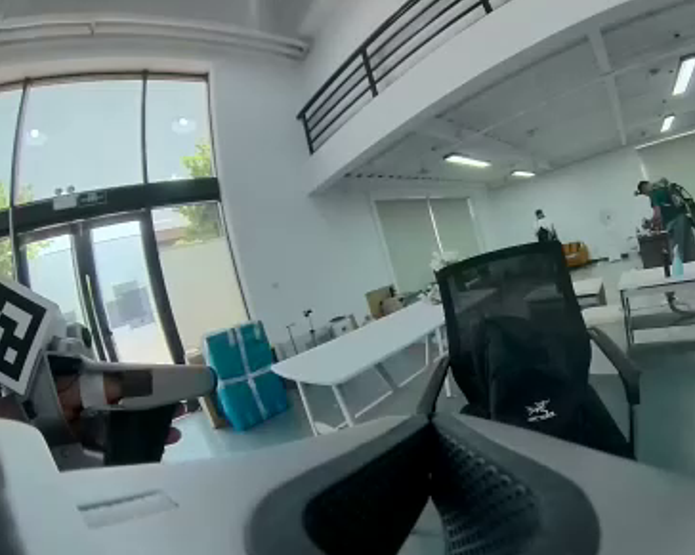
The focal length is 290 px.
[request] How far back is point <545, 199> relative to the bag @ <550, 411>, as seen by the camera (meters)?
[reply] 4.23 metres
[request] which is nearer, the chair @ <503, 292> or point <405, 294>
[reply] The chair @ <503, 292>
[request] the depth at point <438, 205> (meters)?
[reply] 5.78 metres
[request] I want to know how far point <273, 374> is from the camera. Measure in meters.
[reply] 2.73 metres
